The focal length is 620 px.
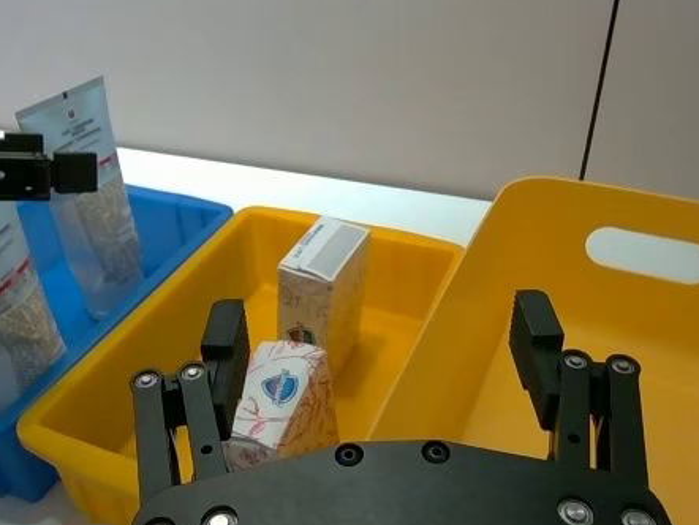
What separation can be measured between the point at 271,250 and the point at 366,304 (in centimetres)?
8.7

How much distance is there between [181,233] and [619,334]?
35.3 cm

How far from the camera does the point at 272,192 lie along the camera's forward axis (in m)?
0.653

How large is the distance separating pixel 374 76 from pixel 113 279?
12.09 inches

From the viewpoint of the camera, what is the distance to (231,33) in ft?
1.995

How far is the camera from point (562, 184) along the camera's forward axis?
40.4 cm

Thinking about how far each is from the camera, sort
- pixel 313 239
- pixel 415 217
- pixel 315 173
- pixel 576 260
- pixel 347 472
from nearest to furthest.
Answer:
pixel 347 472 → pixel 313 239 → pixel 576 260 → pixel 415 217 → pixel 315 173

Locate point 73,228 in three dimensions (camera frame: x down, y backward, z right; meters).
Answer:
(-0.022, -0.402, -0.178)

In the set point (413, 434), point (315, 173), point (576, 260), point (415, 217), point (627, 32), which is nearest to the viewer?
point (413, 434)

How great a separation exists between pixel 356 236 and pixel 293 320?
6.5 cm

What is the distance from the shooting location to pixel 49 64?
702mm

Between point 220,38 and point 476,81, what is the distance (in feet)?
0.849

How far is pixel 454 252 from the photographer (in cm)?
43.6

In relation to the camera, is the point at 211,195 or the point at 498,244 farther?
the point at 211,195

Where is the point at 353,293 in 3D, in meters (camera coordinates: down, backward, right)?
(0.020, -0.404, 0.003)

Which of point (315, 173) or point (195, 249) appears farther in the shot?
point (315, 173)

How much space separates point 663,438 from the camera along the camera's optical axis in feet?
1.266

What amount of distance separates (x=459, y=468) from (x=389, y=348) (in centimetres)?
34.2

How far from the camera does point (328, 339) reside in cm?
38.6

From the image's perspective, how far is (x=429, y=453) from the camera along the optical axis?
0.402 ft

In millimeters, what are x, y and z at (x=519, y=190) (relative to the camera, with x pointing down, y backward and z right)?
(-48, -410, 113)

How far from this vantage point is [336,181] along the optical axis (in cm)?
66.3

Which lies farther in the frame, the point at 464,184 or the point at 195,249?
the point at 464,184
